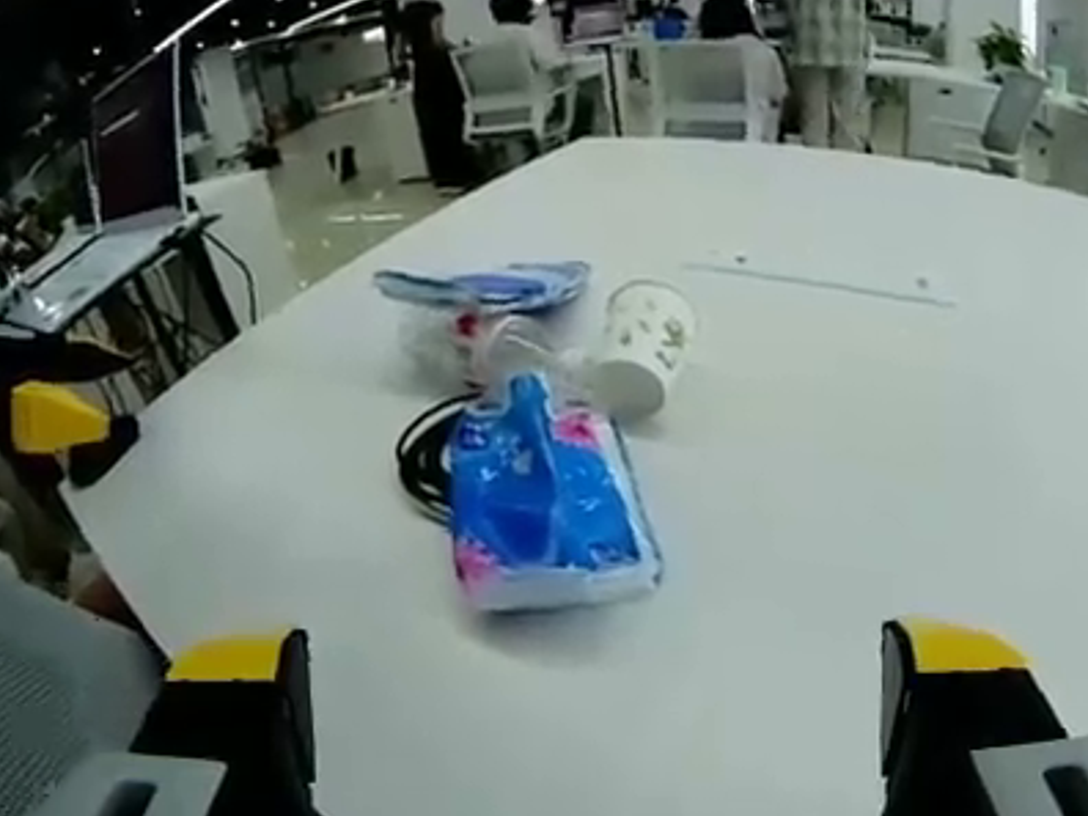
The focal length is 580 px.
For a loop over y counting up from 0 in top-left-origin pixel coordinates, which is reached first, the blue packet at pixel x=548, y=523 or the white paper cup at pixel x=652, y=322?
=> the white paper cup
Sorting the white paper cup and the blue packet at pixel x=548, y=523 by pixel row counted from the top, smallest first, which ends up first in the list: the blue packet at pixel x=548, y=523 or the white paper cup?
=> the white paper cup
